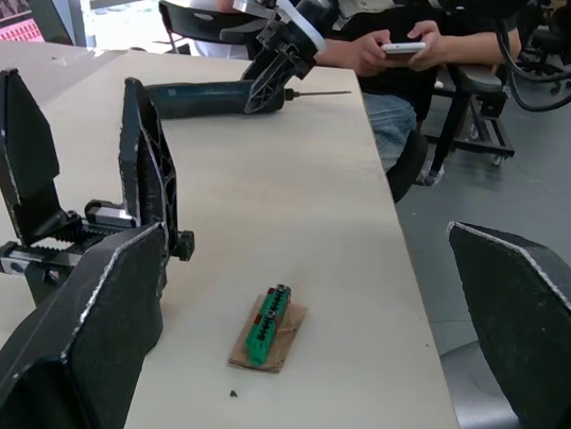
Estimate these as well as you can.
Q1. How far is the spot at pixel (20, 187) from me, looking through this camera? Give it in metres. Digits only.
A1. 0.178

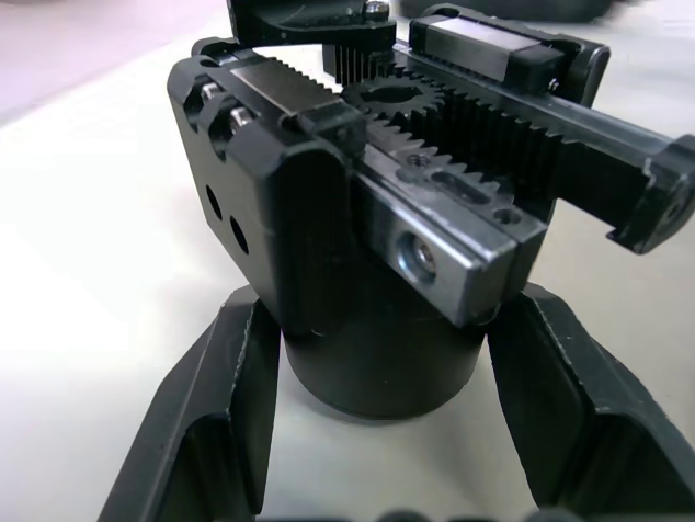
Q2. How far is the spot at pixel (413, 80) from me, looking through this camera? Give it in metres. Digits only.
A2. 0.075

